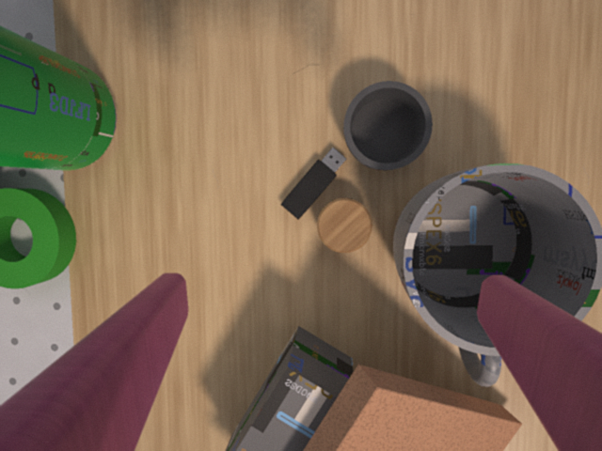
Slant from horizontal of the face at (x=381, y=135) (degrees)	0
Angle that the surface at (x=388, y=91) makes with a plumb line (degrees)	4
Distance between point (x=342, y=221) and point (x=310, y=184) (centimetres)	3
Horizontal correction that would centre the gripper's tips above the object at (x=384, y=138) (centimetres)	7
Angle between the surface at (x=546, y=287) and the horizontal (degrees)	87
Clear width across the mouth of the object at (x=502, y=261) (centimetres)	9
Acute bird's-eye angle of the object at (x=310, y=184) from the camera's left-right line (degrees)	50
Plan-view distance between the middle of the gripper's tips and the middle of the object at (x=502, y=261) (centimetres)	8
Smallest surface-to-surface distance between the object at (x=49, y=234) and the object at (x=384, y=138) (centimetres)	20
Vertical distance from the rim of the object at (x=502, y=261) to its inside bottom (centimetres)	7
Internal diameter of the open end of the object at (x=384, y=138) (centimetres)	4
